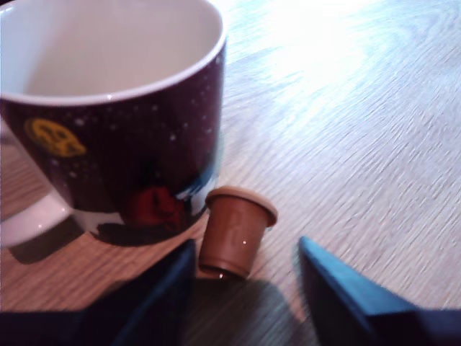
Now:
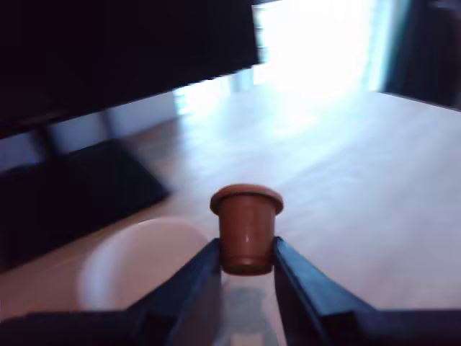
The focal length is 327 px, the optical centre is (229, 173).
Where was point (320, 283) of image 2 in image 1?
on the gripper
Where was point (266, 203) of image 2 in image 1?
moved
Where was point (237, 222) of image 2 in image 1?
moved
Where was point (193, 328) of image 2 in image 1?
on the gripper
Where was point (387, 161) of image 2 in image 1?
[449, 18]
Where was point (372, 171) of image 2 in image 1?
[432, 26]
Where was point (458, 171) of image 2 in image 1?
out of view
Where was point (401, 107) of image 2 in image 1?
out of view
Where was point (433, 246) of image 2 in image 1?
out of view
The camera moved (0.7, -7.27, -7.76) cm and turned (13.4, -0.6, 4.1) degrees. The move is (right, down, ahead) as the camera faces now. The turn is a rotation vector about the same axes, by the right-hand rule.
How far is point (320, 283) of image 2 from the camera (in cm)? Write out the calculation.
In image 1: it moves with the camera, so can't triangulate
Estimated depth ≈ 9.1 cm
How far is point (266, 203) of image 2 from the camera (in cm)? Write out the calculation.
In image 1: it moved, so can't triangulate
Estimated depth ≈ 12.4 cm
